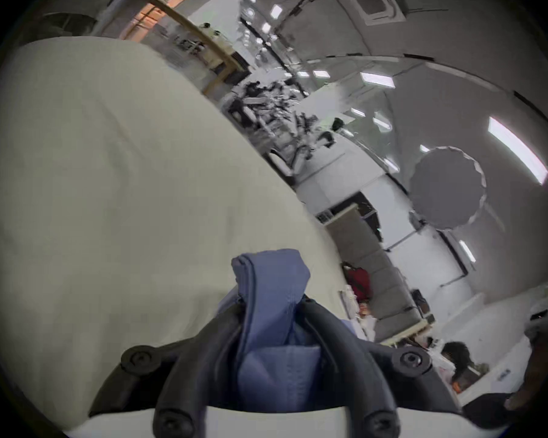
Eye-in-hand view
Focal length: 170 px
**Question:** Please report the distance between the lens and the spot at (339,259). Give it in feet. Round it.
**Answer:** 4 feet

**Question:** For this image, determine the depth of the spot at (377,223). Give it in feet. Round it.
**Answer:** 15 feet

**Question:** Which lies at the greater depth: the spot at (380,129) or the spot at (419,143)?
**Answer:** the spot at (380,129)

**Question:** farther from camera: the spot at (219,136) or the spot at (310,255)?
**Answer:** the spot at (310,255)

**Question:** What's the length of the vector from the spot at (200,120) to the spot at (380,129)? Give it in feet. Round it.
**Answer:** 31 feet

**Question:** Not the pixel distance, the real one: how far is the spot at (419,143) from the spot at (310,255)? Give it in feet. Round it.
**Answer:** 25 feet

